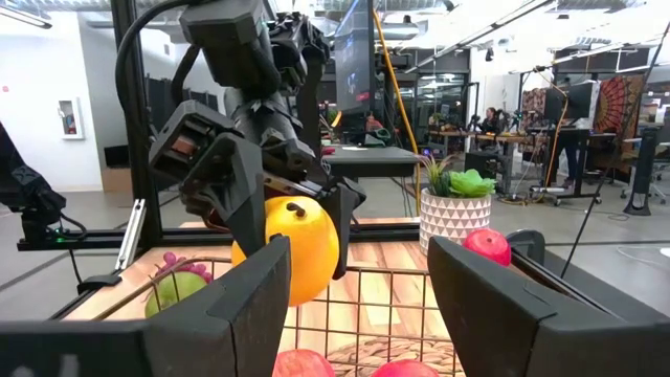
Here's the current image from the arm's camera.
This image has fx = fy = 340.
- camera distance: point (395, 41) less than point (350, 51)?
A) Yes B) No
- B) No
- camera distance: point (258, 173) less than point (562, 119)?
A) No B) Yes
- B) Yes
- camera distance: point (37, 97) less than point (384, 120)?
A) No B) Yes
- A) No
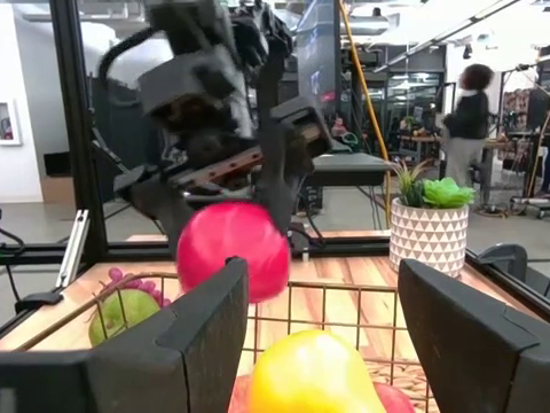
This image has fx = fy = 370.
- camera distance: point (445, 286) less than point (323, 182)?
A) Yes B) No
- A) Yes
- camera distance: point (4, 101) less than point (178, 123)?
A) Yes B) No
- B) No
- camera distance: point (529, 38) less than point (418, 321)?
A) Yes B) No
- B) No
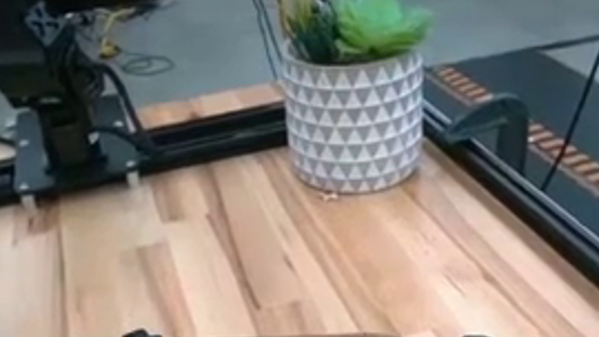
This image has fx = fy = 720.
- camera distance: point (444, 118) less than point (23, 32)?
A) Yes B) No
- B) No
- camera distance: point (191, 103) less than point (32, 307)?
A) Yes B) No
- B) No
